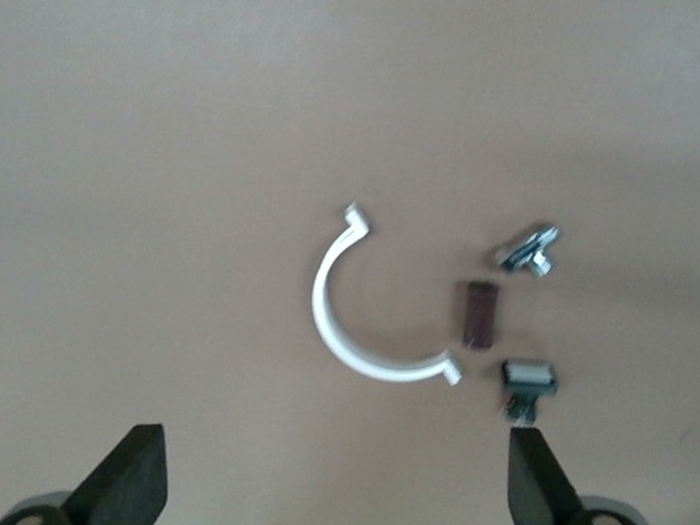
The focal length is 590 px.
Give me the range from the camera to the spot at (149, 462).
Answer: 15 cm
Which is the more distant of the spot at (387, 128) and the spot at (137, 400)?
Answer: the spot at (137, 400)
Estimate the distance from the camera to the spot at (140, 45).
Answer: 53 cm
Need depth of the spot at (288, 193) from the camera.
Answer: 55 cm
Say the depth of the spot at (690, 348).
Answer: 56 cm
